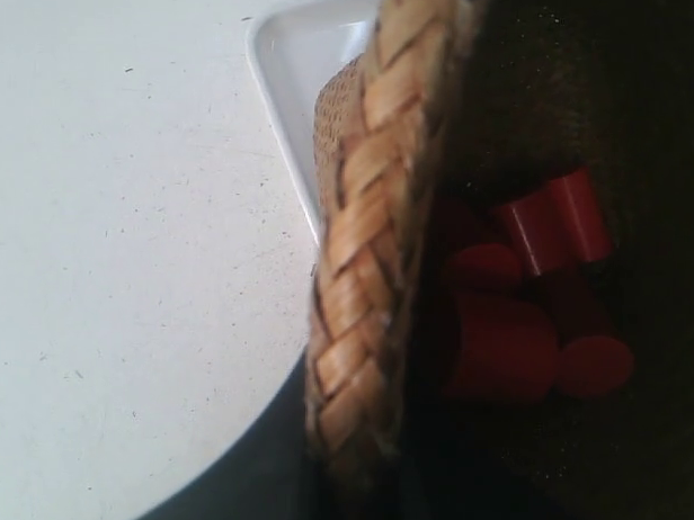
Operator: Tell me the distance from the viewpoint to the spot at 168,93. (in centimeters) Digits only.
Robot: 34.3
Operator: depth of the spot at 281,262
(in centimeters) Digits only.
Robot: 34.5
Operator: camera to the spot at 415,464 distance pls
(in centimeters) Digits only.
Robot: 7.4
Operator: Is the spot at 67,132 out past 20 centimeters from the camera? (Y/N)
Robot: Y
